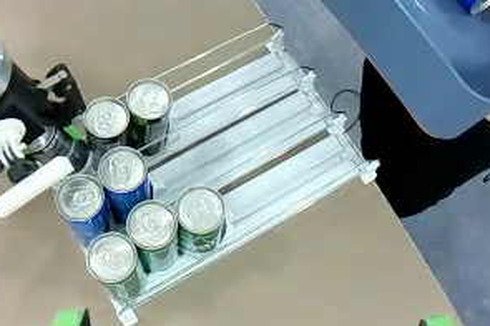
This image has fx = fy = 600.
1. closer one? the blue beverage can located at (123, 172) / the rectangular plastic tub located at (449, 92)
the rectangular plastic tub
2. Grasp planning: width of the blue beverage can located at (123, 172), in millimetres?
approximately 45 millimetres
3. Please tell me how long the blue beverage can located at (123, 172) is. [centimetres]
approximately 6.4 centimetres
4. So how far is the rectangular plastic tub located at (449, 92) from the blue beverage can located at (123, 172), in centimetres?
approximately 33.6 centimetres
